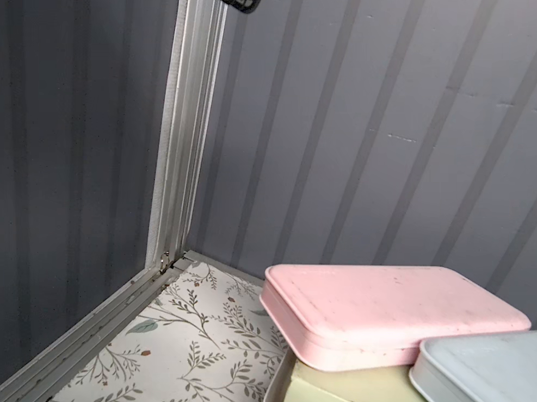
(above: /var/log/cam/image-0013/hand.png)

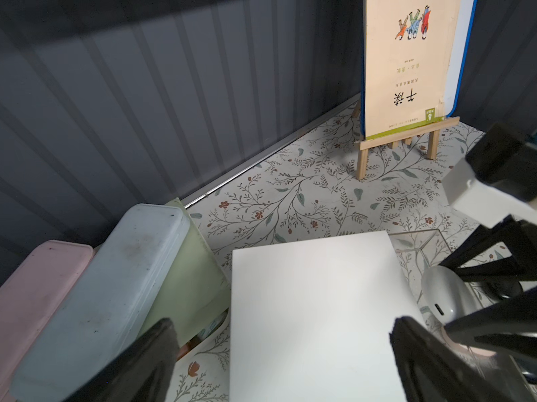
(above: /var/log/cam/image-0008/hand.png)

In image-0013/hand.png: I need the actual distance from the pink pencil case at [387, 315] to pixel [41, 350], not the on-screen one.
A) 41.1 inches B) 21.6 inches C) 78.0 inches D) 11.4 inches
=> D
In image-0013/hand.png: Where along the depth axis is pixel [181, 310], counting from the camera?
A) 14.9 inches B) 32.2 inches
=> A
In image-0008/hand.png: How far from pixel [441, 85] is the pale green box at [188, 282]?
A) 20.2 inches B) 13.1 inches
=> A
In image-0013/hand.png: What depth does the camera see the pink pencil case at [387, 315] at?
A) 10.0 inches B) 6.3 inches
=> A
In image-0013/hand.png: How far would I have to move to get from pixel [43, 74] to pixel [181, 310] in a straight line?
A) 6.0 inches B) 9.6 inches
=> B
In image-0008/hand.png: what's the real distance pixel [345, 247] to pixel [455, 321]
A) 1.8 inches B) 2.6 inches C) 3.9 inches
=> C
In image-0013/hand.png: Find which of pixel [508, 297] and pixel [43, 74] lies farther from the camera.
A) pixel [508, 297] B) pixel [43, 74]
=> A
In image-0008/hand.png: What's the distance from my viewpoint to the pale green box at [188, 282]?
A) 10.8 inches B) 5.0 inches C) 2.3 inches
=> A
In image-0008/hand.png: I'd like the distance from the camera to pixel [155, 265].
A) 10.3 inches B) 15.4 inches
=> A
